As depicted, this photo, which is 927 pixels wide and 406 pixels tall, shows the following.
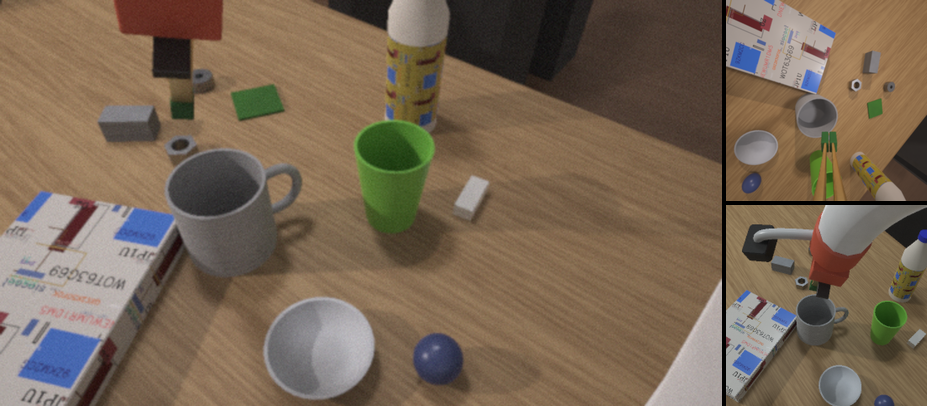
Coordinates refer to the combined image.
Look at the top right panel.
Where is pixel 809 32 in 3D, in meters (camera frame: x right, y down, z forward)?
(-0.037, -0.148, 0.225)

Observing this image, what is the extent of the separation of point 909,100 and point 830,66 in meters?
0.35

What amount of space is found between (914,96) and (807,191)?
52.9 centimetres

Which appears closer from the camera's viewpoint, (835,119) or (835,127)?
(835,119)

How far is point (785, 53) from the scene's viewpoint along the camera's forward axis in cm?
21.8

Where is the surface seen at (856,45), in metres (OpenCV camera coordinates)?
(0.086, -0.160, 0.302)

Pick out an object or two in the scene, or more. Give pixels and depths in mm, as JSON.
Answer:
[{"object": "nut", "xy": [857, 86], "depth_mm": 319}, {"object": "bottle", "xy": [875, 179], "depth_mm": 276}, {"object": "block", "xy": [871, 62], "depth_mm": 294}, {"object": "cup", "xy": [815, 170], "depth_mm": 249}, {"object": "book", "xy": [776, 43], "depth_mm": 210}, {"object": "ball", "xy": [751, 183], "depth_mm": 243}]

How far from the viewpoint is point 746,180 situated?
24.6cm

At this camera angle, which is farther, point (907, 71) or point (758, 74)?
point (907, 71)

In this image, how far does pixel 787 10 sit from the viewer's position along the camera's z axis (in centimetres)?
20.6

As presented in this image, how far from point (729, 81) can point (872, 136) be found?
1.464 ft

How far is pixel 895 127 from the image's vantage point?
0.42m

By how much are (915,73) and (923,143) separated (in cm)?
99.4

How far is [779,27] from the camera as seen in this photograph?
8.13 inches

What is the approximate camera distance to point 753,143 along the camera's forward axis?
0.26 metres

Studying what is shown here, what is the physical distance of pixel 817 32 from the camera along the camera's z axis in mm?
230

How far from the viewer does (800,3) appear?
0.790ft

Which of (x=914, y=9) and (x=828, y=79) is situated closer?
(x=828, y=79)
